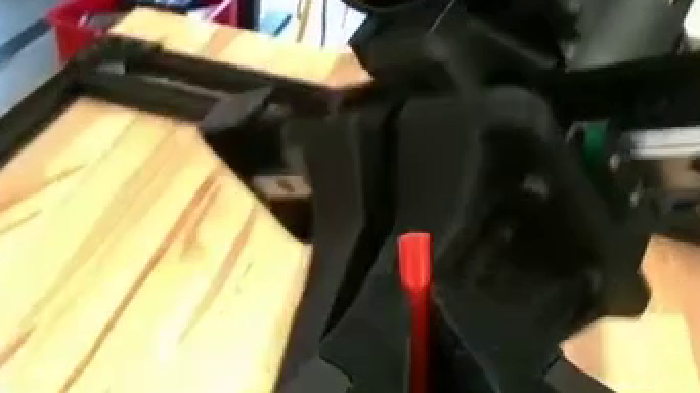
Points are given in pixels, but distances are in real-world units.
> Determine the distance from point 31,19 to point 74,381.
234.6 cm
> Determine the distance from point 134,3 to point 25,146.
177.8 cm
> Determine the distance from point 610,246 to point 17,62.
233.5 cm
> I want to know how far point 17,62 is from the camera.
211.9 cm
